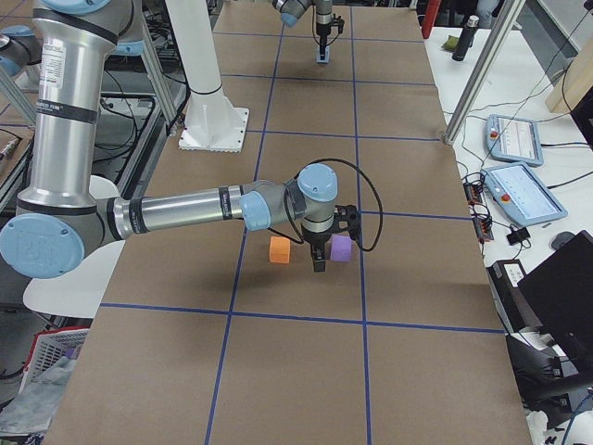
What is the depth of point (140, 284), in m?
1.069
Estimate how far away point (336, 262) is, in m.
1.115
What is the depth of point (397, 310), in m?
1.025
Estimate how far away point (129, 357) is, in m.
0.948
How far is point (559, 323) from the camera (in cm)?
90.5
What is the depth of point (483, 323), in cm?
99.8
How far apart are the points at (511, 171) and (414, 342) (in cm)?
94.3
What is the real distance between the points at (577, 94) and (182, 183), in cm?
186.3
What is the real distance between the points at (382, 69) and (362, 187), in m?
0.817
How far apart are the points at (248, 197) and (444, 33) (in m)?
2.126
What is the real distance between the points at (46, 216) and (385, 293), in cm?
87.8
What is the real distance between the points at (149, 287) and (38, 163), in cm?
59.2
